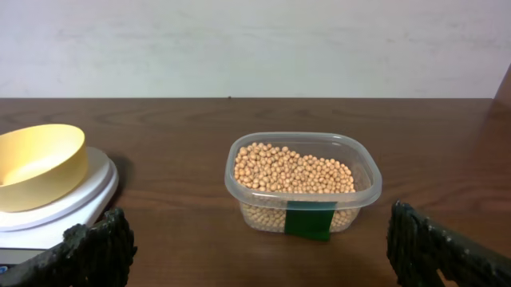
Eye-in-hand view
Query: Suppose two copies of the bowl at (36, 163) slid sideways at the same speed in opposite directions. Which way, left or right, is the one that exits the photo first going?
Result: Left
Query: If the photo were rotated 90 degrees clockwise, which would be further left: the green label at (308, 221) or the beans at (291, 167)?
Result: The green label
